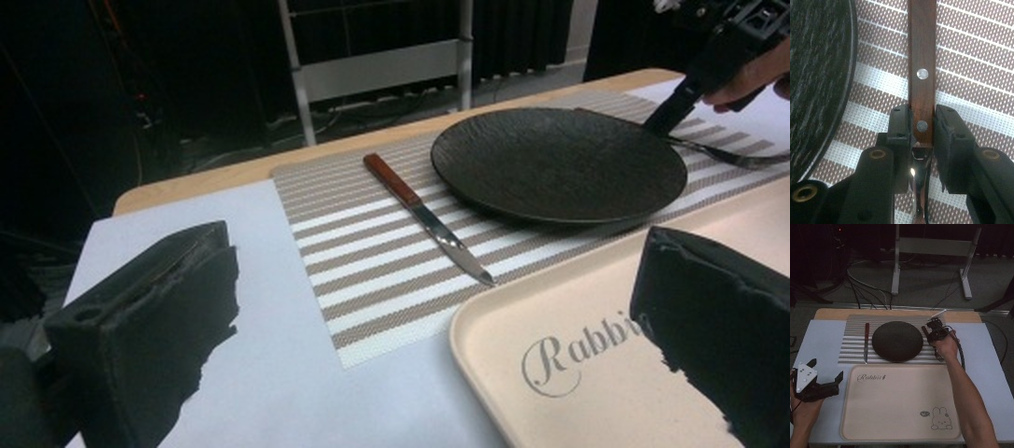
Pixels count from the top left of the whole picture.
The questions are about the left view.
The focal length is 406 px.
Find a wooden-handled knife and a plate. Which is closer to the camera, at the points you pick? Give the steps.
Wooden-handled knife: pixel (423, 215), depth ≈ 32.5 cm
Plate: pixel (558, 165), depth ≈ 36.7 cm
Depths: 32.5 < 36.7
Closer to the camera: wooden-handled knife
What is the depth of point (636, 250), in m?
0.27
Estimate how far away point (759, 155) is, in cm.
37.1
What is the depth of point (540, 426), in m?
0.19
